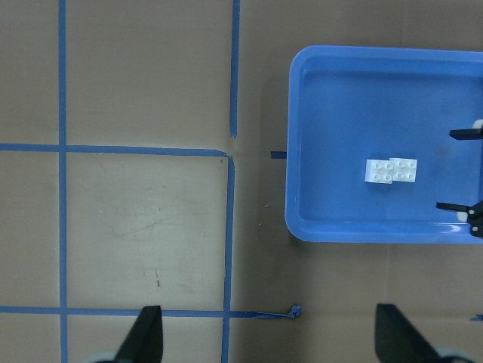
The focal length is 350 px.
- the white block at pixel x=378, y=170 width: 1.4 inches
- camera depth of the white block at pixel x=378, y=170: 19.4 inches
